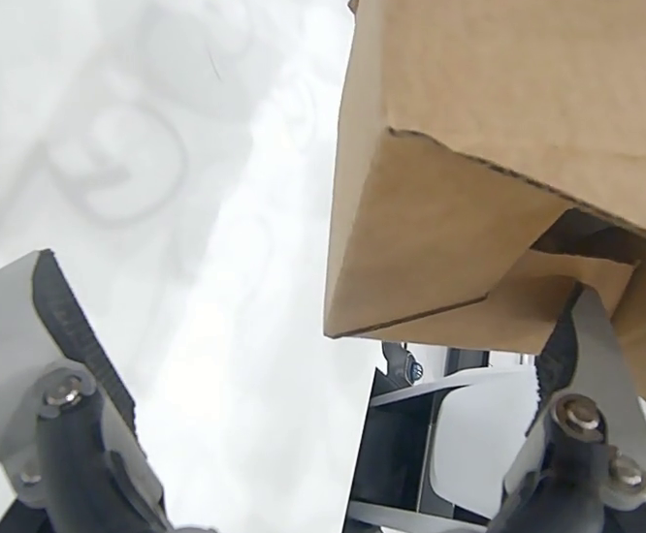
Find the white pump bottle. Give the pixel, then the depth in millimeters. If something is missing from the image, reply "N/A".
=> N/A
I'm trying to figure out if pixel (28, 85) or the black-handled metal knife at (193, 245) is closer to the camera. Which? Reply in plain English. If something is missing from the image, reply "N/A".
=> N/A
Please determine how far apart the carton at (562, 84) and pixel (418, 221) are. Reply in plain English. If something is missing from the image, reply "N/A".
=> The real-world distance between the carton at (562, 84) and pixel (418, 221) is approximately 29 millimeters.
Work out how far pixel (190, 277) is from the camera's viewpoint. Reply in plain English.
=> Pixel (190, 277) appears at a camera distance of 288 millimeters.
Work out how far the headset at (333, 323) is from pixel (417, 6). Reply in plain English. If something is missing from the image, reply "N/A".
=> N/A
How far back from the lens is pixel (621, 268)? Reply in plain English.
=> The depth of pixel (621, 268) is 110 millimeters.
